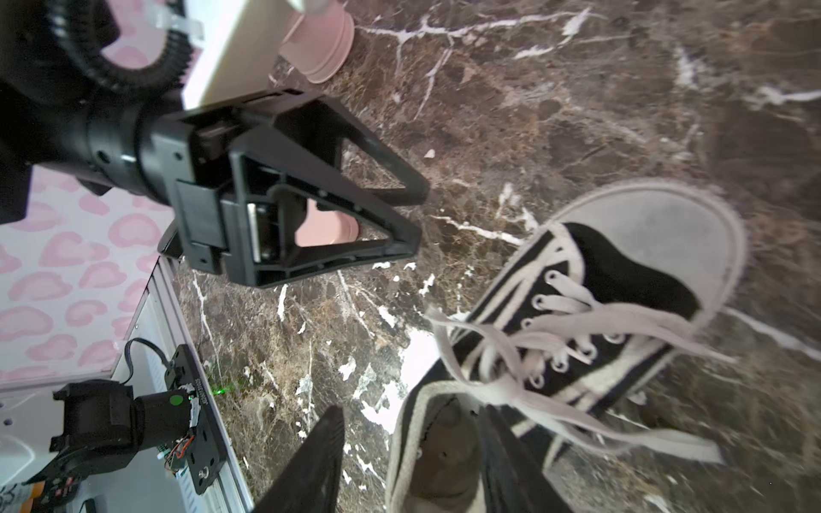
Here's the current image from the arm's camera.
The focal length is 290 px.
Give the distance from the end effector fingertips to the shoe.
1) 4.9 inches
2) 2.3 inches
1)
